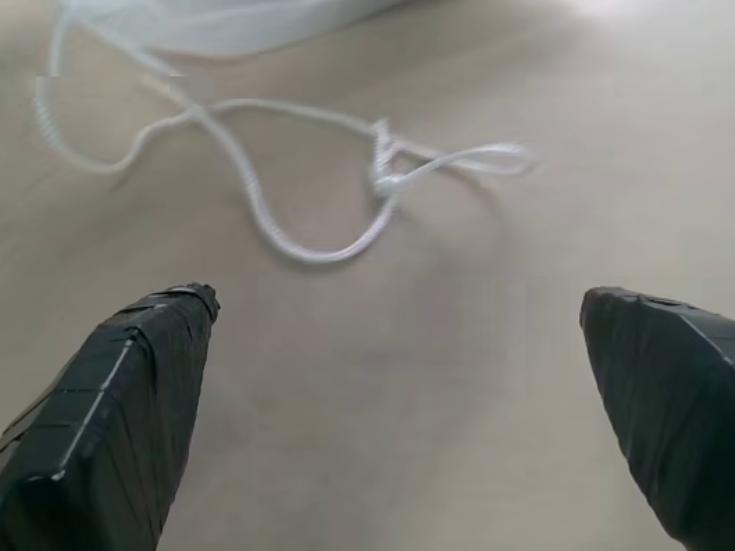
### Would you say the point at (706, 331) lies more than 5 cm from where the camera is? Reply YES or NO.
YES.

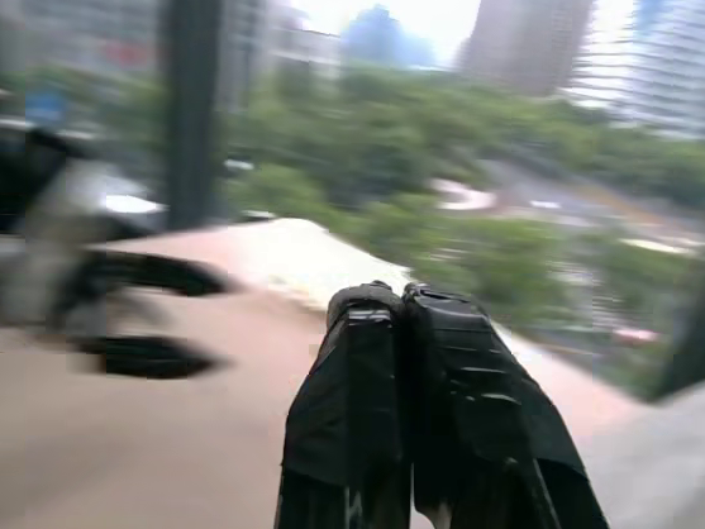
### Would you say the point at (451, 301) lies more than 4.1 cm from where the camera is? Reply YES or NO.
YES.

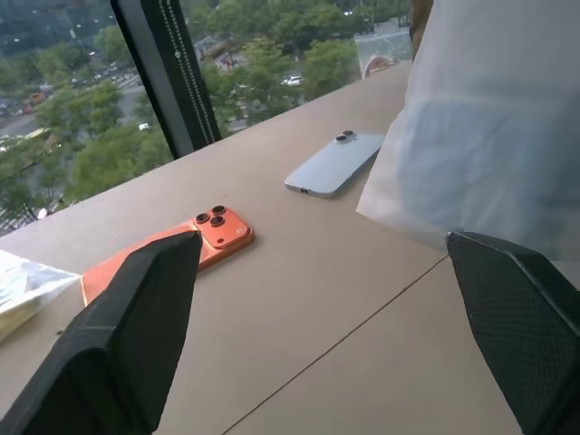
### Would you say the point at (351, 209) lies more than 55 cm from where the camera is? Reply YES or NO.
NO.

